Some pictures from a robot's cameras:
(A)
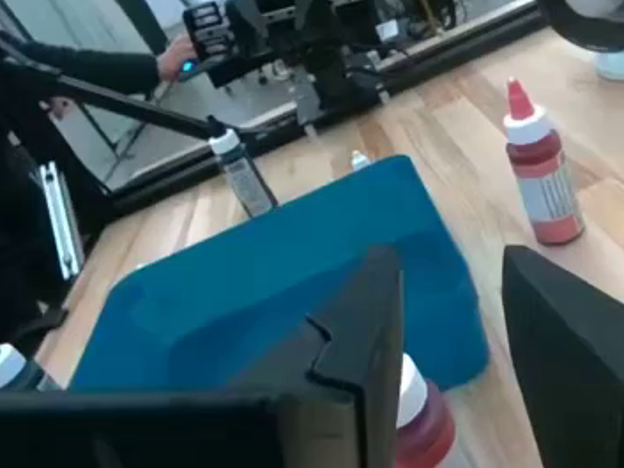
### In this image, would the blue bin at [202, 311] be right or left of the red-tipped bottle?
left

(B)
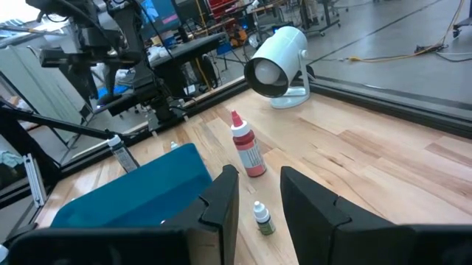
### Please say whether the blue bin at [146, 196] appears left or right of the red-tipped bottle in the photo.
left

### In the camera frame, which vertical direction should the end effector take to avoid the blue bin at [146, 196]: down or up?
up

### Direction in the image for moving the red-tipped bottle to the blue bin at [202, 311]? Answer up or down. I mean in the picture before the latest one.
down

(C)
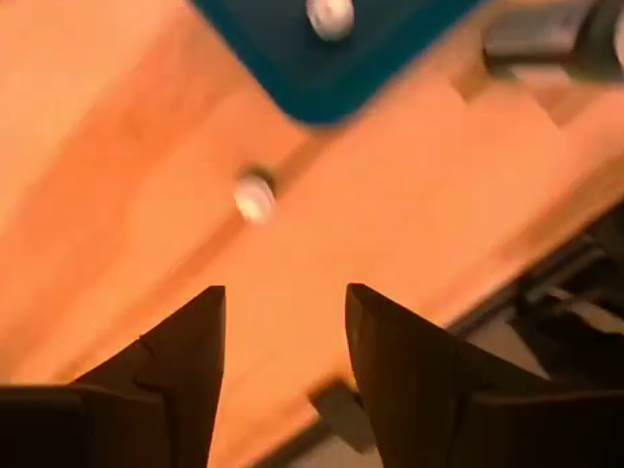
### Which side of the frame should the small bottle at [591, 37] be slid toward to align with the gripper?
left

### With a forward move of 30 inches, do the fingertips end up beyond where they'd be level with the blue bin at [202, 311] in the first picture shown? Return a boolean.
True

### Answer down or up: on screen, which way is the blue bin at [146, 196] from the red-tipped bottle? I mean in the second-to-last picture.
down

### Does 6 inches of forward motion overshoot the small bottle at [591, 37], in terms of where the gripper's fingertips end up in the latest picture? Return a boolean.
True

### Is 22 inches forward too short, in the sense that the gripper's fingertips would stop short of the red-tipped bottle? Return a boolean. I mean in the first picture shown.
False

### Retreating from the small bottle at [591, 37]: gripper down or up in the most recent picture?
down

